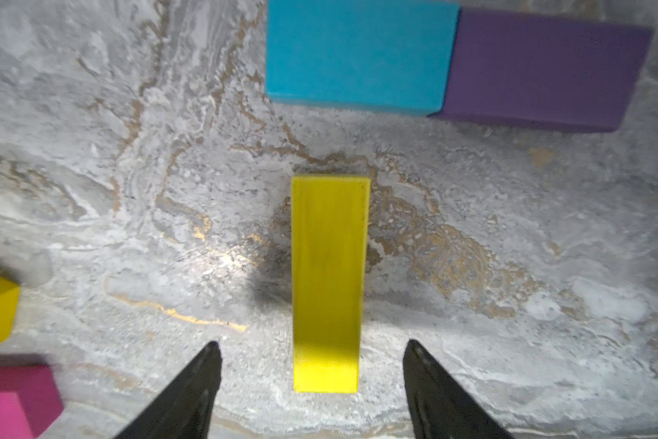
Question: What's the remaining forward stroke to the long yellow block seen at 329,282? Give it in millimetres. Number only.
Answer: 10

Question: In the gripper's own coordinates, how far up or down is the teal block seen at 359,56 from its approach axis? Give it in millimetres.
Answer: 95 up

Question: In gripper-forward terms, how far away is the teal block seen at 359,56 from the tips? Give it in millimetres. Number only.
Answer: 33

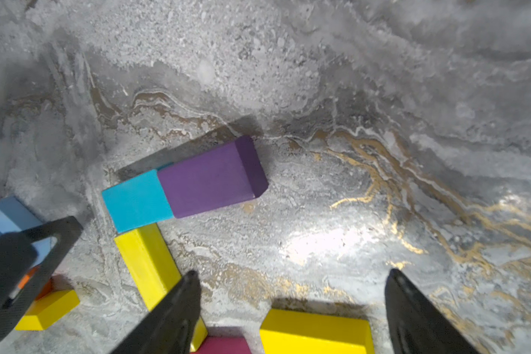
Question: What's the remaining forward stroke to the purple block seen at 211,181? Give it in millimetres. Number only.
Answer: 49

Question: In the gripper's own coordinates, how far up or down is the small yellow block seen at 316,341 from its approach axis? Give it in millimetres.
Answer: 60 down

Question: In gripper-forward terms, how far away is the small yellow block seen at 316,341 from the tips? Give it in millimetres. Number only.
Answer: 13

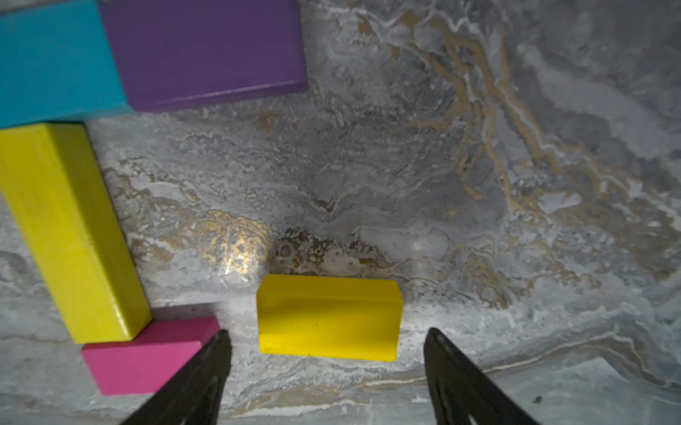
Question: What's the remaining forward stroke to the short yellow painted block seen at 327,316? Give it in millimetres. Number only.
Answer: 8

Question: In the gripper's own coordinates, how far up or down is the long yellow block seen at 70,228 from its approach axis? Give it in millimetres.
Answer: 38 up

Question: In gripper-forward terms, how far away is the long yellow block seen at 70,228 from the tips? Give it in millimetres. Number only.
Answer: 19

